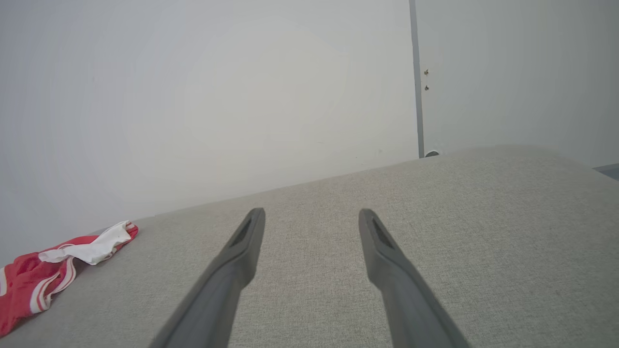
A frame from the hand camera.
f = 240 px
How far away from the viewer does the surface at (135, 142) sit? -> Roughly 648 millimetres.
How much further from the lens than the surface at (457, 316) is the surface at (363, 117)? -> The surface at (363, 117) is 419 millimetres farther back.
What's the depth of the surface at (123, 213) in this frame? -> Approximately 749 millimetres.
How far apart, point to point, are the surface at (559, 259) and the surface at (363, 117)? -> Just about 467 millimetres.
